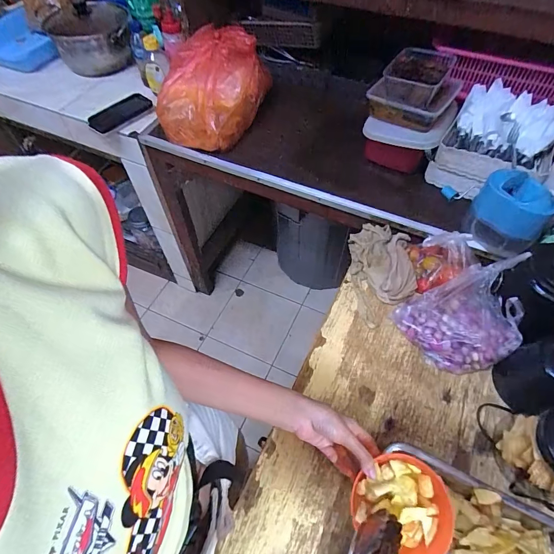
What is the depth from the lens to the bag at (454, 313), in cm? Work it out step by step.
Edge pixels: (397, 328), (530, 254)
Real span parallel to the image plane ≈ 26.2 cm
Apparent span = √((530 − 397)² + (328 − 254)²) = 152 px
Focal length ≈ 370 px
Distance from the camera = focal length × real span / apparent span = 370 × 26.2 / 152 = 63.8 cm
